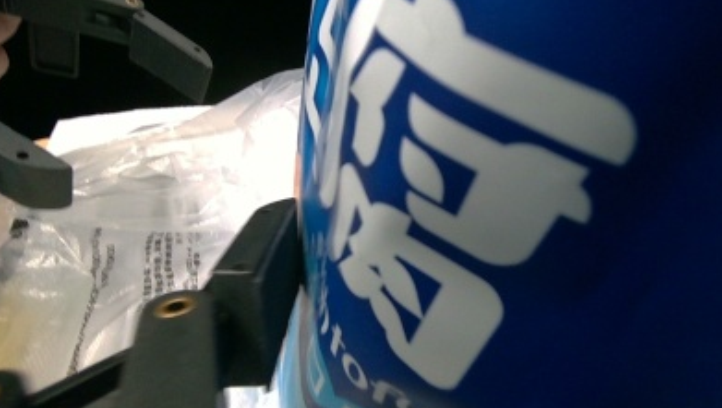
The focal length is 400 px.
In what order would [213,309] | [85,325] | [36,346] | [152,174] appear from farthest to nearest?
[152,174] > [85,325] > [36,346] > [213,309]

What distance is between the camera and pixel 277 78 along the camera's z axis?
0.732 ft

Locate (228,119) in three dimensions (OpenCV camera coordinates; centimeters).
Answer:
(-7.6, -4.9, 23.2)

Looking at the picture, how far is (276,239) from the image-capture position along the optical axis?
0.274 feet

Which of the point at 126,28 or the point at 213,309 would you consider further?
the point at 126,28

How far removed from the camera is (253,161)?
0.706 feet

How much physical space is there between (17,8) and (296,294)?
0.580ft

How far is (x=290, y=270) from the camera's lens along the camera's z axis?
8.6 centimetres

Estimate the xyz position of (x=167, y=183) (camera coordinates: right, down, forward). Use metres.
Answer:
(-0.099, -0.010, 0.207)

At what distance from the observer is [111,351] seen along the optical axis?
169 mm

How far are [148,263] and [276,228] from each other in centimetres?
13.7

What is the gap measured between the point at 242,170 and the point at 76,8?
98 millimetres

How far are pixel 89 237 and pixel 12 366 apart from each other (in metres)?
0.065

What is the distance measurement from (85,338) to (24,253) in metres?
0.043

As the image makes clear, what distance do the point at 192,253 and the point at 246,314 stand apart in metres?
0.140

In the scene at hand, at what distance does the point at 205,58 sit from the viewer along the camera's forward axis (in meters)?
0.184

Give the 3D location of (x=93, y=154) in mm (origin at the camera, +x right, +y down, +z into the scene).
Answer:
(-146, -27, 220)

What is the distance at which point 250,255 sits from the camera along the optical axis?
77mm

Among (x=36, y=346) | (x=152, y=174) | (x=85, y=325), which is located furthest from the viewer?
(x=152, y=174)

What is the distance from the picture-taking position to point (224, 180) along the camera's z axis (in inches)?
8.42

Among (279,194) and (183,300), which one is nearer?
(183,300)

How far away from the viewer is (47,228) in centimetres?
17.7

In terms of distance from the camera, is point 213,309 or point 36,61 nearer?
point 213,309
